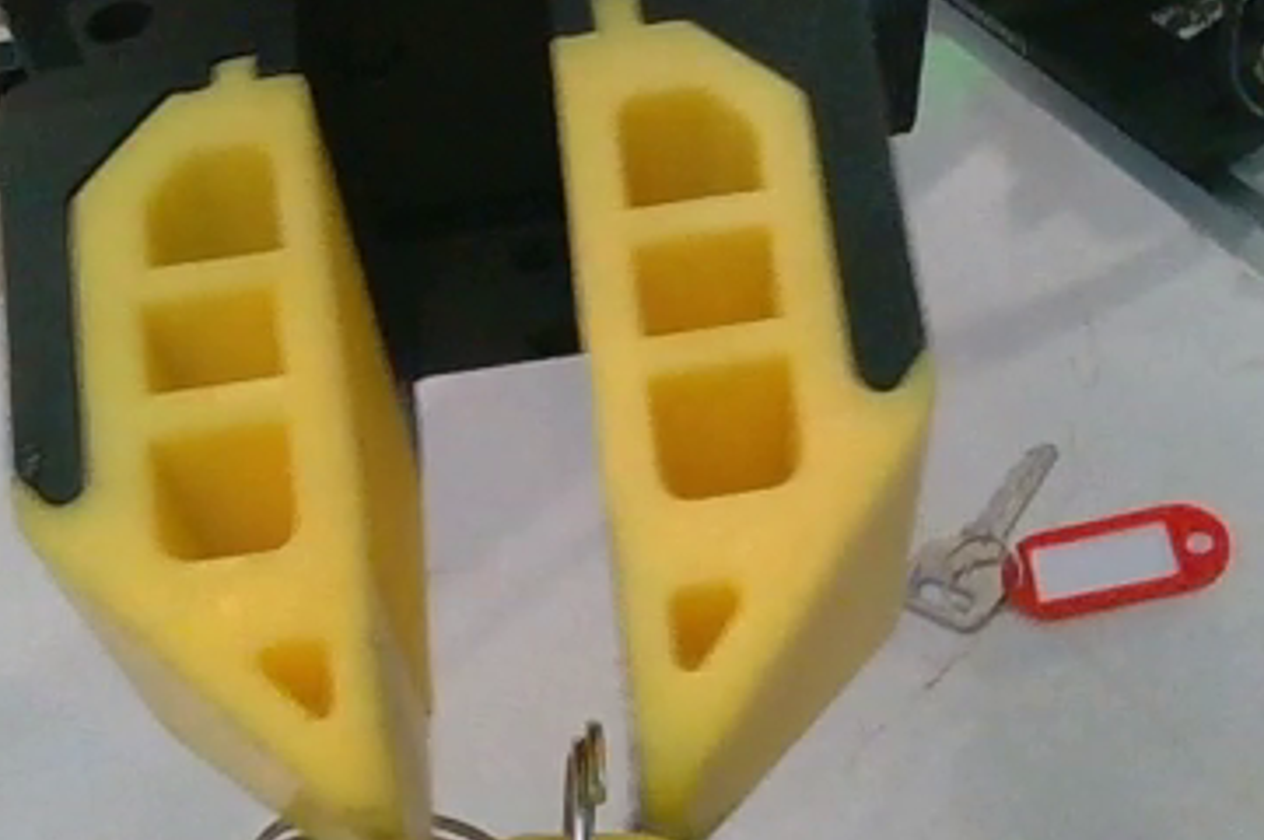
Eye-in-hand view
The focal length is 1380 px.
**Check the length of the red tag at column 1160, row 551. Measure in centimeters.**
around 4.8 centimeters

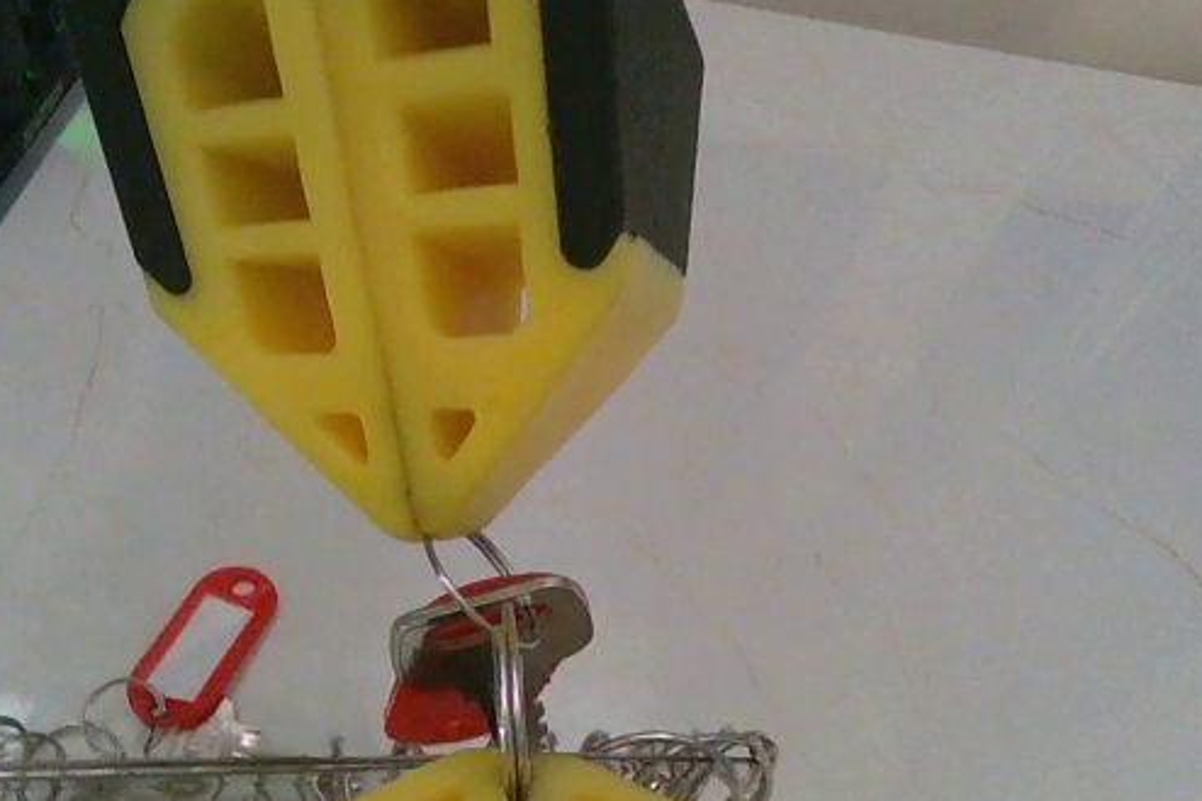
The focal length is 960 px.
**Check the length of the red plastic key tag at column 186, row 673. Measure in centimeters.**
around 4.7 centimeters

